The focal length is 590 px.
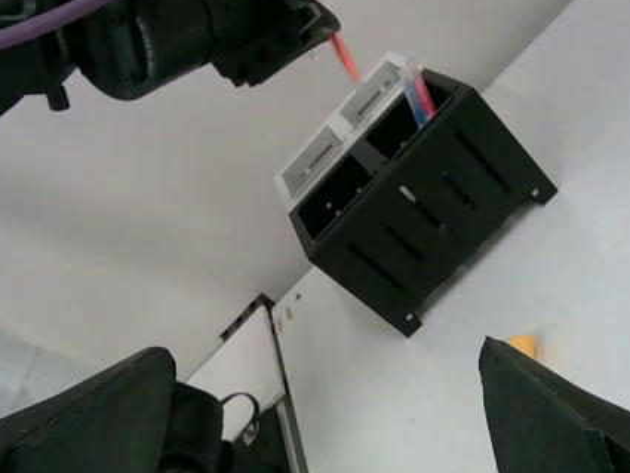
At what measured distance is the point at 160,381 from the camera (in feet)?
0.45

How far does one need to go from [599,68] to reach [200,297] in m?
0.55

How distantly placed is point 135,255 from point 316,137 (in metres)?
0.30

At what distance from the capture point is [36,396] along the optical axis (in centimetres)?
43.5

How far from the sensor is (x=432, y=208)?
1.584 ft

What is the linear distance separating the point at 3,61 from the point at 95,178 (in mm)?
449

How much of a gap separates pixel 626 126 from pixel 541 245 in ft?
0.41

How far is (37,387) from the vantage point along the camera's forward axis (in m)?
0.44

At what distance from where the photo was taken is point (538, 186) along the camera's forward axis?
49.5cm

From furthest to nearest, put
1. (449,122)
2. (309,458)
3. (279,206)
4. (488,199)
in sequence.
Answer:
1. (279,206)
2. (309,458)
3. (488,199)
4. (449,122)

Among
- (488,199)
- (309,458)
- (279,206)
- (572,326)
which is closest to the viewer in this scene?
(572,326)

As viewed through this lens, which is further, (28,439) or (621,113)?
(621,113)

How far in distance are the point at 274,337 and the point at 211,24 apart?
471mm

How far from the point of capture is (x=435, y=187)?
476 millimetres

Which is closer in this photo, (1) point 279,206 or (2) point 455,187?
(2) point 455,187

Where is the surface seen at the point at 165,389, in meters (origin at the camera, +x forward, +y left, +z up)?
(0.141, 0.036, -0.037)

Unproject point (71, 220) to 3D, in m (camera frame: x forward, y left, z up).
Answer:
(0.740, 0.299, 0.019)

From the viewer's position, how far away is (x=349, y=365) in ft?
1.89

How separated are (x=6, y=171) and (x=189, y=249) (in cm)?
22.8

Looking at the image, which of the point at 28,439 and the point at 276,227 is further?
the point at 276,227

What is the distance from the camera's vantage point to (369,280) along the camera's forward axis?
0.50 meters

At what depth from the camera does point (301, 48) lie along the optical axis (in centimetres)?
37.8

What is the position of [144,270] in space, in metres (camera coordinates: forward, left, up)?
(0.780, 0.223, -0.046)
